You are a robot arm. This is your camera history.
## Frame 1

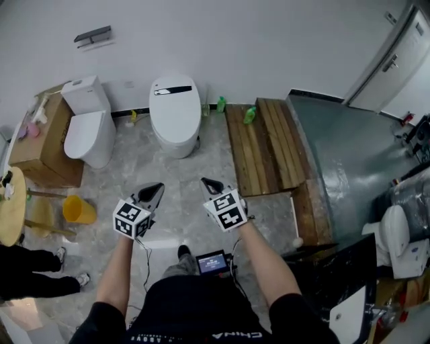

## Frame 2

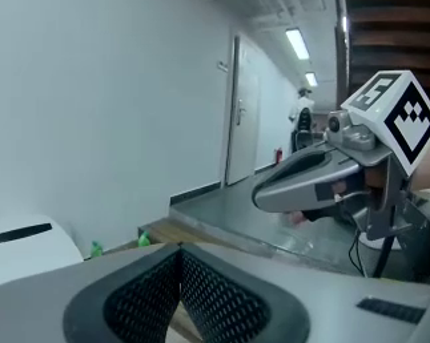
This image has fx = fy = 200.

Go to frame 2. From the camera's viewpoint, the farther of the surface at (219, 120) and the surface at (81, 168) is the surface at (219, 120).
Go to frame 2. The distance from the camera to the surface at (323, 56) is 360 cm.
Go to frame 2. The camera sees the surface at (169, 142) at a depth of 169 cm.
